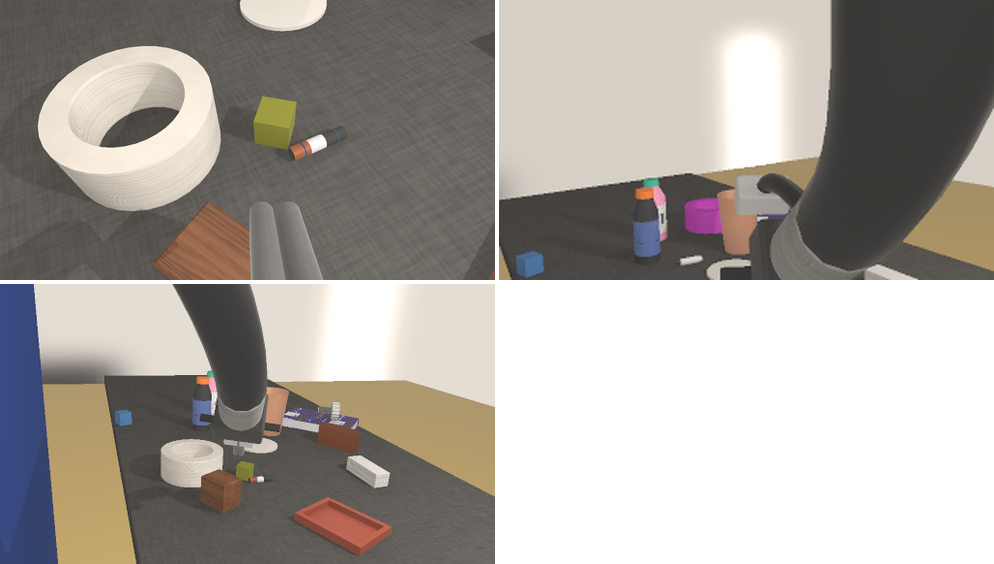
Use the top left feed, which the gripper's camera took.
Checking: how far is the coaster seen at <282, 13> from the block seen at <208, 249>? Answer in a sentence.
The distance of the coaster seen at <282, 13> from the block seen at <208, 249> is about 26.5 cm.
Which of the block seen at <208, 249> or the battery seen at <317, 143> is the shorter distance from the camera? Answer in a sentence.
Checking the block seen at <208, 249> against the battery seen at <317, 143>, the one with less depth is the block.
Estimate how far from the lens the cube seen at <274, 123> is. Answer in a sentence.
Seen from the camera, the cube seen at <274, 123> lies at a depth of 23.1 cm.
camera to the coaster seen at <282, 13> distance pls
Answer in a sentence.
Along the camera's viewing axis, the coaster seen at <282, 13> is 34.4 cm out.
